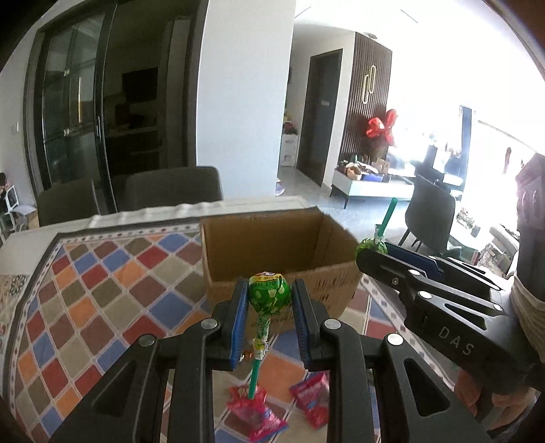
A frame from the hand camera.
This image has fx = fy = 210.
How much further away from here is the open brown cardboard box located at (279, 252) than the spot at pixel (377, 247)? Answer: 27.5cm
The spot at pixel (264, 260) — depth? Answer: 40.8cm
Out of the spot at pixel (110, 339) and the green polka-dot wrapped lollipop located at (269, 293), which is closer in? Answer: the green polka-dot wrapped lollipop located at (269, 293)
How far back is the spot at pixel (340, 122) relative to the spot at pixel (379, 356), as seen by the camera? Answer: 222.8cm
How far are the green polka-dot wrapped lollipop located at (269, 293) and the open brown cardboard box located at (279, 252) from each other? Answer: 30.1cm
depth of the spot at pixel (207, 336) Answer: 7.0cm
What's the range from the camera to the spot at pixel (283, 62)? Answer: 106.8cm
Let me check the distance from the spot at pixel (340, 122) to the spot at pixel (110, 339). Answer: 283.0cm
